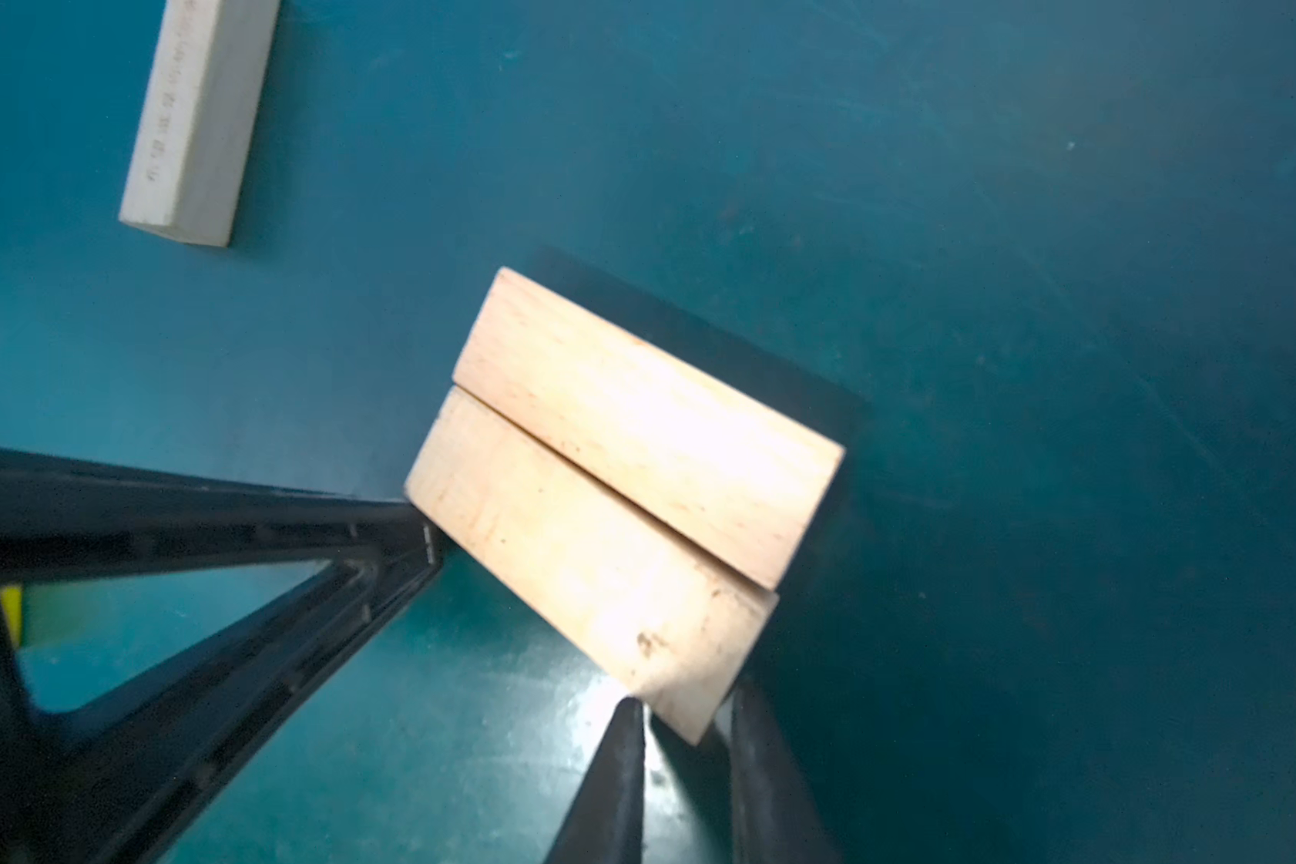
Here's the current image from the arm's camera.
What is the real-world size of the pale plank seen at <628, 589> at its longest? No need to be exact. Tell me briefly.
7 cm end to end.
